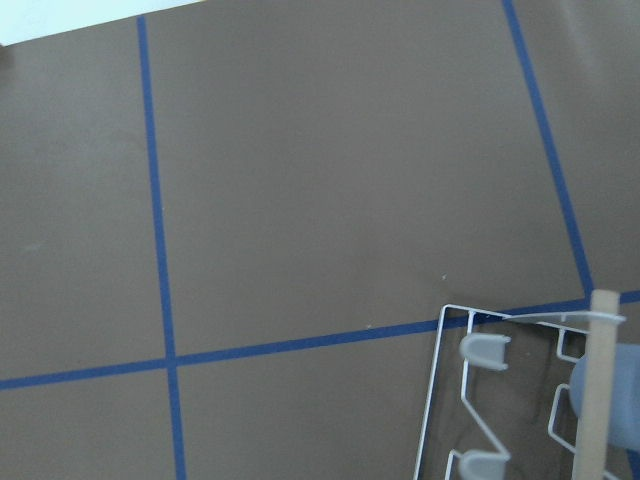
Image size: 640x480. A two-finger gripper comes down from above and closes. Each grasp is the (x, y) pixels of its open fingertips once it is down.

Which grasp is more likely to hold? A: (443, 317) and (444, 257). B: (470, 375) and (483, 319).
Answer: B

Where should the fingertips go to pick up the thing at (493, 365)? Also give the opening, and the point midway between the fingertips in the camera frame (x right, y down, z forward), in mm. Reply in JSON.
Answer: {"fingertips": [[475, 381], [476, 317]], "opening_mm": 41, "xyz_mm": [103, 71, 306]}

